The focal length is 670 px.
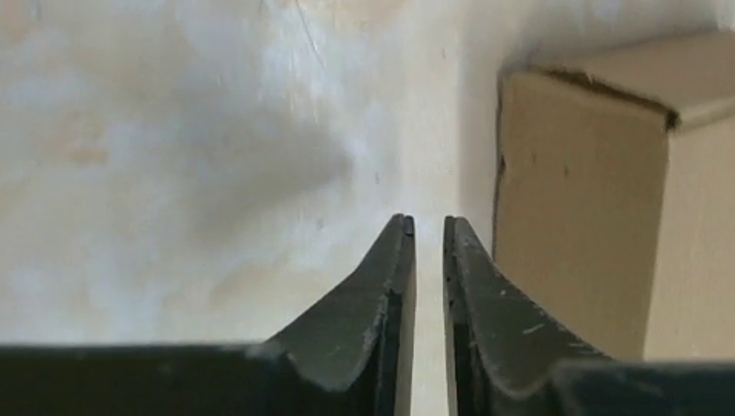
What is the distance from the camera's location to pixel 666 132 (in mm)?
138

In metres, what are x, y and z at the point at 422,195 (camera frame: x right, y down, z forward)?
(0.015, -0.004, 0.180)

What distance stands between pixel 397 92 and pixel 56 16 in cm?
7.6

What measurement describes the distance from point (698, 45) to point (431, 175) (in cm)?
9.5

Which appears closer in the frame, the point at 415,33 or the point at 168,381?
the point at 168,381

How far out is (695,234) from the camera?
156 millimetres

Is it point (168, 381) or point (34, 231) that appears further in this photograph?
point (34, 231)

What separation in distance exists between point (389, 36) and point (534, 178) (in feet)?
0.184

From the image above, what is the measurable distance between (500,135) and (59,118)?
111mm

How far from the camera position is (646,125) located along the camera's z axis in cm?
14.2

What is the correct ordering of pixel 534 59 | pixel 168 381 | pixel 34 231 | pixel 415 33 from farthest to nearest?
pixel 534 59, pixel 415 33, pixel 34 231, pixel 168 381

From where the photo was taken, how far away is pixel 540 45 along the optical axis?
18.1cm

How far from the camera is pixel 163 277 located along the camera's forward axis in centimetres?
15.4

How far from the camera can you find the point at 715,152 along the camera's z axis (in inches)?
5.87

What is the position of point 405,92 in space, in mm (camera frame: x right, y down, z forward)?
(10, -29, 166)

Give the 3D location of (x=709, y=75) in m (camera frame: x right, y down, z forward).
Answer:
(0.089, -0.034, 0.163)

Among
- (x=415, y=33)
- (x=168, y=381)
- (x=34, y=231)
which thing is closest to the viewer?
(x=168, y=381)

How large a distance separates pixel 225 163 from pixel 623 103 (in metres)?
0.092

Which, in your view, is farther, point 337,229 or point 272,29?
point 337,229

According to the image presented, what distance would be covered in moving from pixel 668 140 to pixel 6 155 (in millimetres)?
133

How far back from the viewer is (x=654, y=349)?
16.5 cm

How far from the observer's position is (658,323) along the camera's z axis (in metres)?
0.161

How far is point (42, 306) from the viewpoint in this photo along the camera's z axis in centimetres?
14.4
